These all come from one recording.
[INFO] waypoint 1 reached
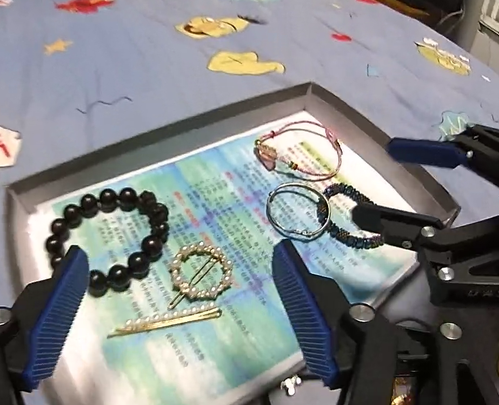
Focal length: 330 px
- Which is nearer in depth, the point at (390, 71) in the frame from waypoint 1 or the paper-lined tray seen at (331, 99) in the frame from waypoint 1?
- The paper-lined tray seen at (331, 99) in the frame from waypoint 1.
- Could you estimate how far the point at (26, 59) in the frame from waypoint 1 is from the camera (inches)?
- 13.8 in.
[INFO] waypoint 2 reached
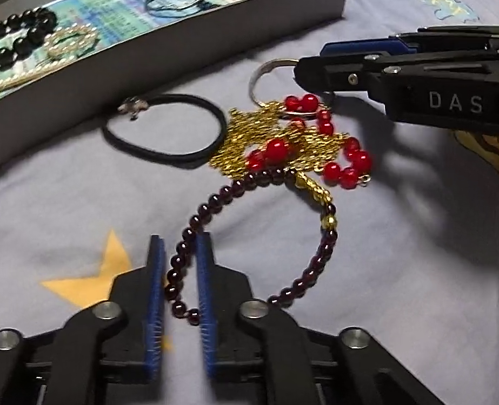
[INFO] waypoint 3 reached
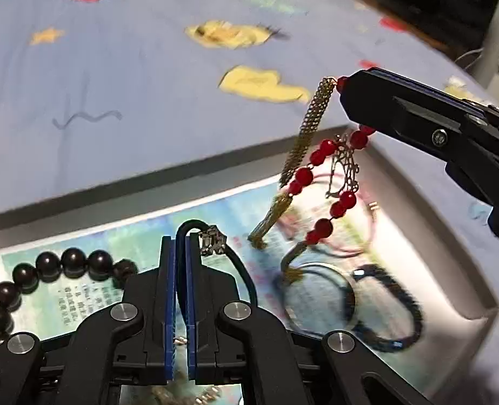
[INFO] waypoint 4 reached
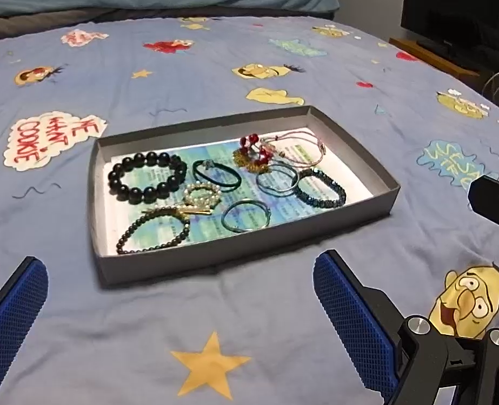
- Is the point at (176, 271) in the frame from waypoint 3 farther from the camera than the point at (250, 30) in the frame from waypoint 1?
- No.
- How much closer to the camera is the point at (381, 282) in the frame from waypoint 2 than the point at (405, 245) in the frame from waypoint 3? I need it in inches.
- 4.6 in.
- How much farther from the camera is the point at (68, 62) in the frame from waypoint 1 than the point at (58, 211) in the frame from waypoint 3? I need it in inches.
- 7.7 in.
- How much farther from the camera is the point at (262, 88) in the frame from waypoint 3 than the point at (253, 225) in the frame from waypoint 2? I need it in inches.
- 8.1 in.
